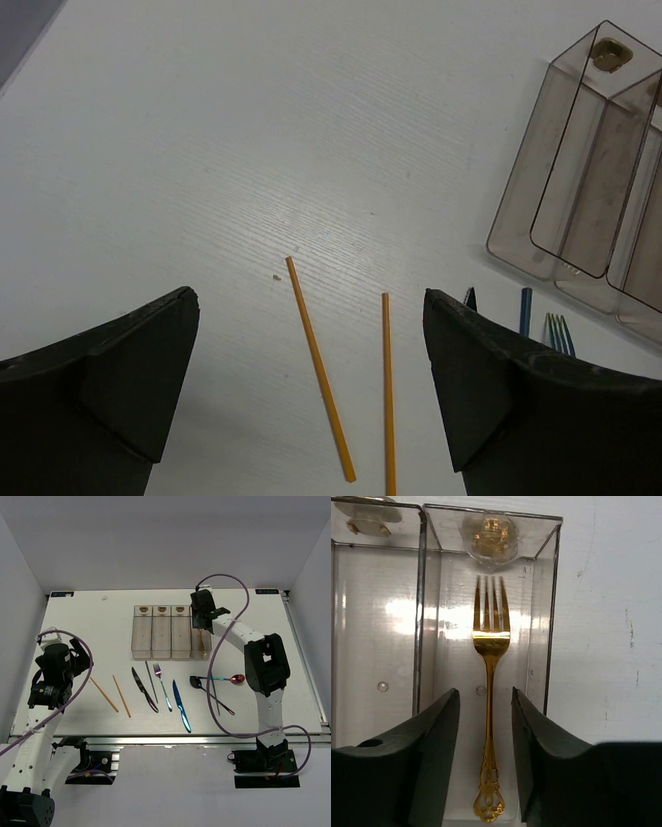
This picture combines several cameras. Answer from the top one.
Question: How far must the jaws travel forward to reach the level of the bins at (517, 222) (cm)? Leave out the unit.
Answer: 18.9

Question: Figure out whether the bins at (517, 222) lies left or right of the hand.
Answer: right

